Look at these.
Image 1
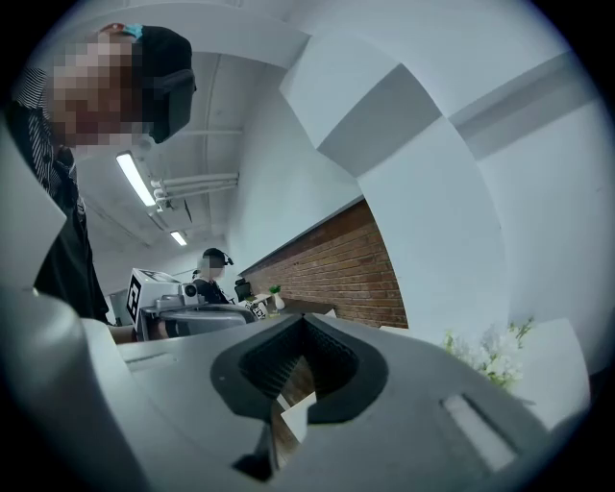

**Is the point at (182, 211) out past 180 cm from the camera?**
Yes.

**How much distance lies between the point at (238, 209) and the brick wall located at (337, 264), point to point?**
About 207.5 cm.

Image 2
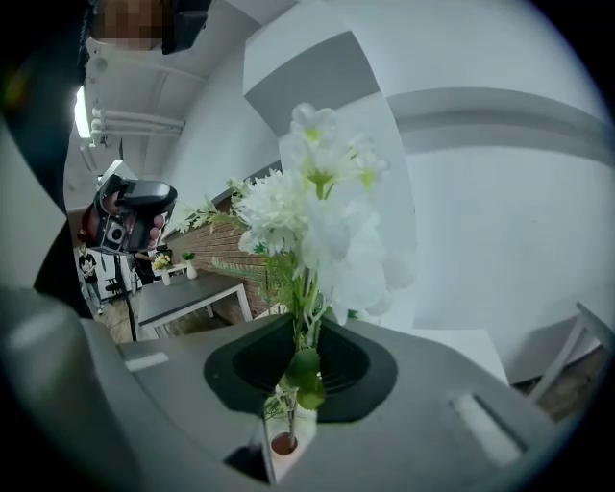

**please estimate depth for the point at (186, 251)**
About 206.3 cm.

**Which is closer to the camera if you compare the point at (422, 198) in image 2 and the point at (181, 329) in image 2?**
The point at (422, 198) in image 2.

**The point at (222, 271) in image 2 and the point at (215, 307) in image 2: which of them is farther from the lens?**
The point at (215, 307) in image 2.

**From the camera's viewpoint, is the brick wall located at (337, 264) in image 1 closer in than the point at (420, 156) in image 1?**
No.

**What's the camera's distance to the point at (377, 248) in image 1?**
About 77.9 cm.

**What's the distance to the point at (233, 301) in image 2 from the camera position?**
About 126.6 cm.

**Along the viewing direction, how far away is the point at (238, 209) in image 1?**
About 237.6 cm.

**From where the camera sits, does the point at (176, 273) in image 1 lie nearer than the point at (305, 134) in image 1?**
No.

